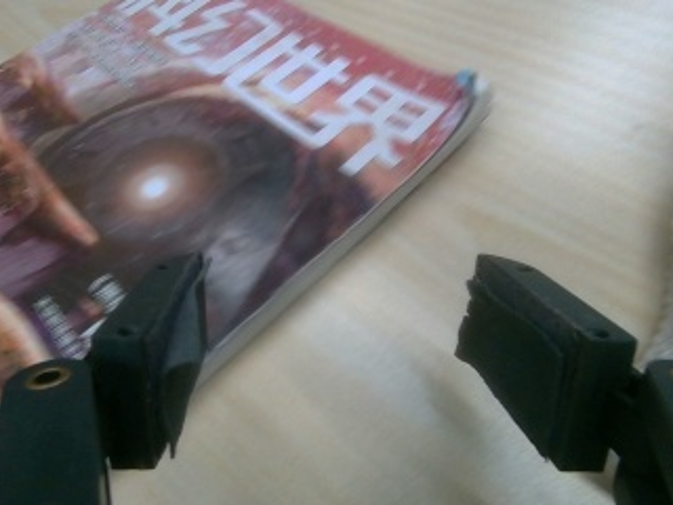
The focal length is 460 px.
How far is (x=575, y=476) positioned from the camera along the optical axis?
114mm

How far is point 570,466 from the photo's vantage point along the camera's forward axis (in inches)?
2.82

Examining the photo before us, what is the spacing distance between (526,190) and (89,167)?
150 mm

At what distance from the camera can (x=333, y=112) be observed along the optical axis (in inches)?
6.48

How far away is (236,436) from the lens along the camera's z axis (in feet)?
0.39

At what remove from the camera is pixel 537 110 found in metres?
0.18

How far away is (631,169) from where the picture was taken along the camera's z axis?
0.16 meters

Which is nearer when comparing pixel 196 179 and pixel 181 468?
pixel 181 468

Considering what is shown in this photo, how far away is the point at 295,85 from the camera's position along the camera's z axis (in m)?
0.17

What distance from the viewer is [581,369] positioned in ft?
0.22

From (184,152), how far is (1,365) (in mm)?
85

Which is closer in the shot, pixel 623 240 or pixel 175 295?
pixel 175 295

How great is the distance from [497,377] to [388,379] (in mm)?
45

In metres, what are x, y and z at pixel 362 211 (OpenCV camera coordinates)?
(0.008, -0.013, 0.143)

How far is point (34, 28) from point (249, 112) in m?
0.15

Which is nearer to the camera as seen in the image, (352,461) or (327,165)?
(352,461)

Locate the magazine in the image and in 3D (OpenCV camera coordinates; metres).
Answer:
(167,179), at (-0.057, -0.024, 0.148)

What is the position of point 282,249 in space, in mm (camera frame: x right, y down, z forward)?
(-16, -1, 132)
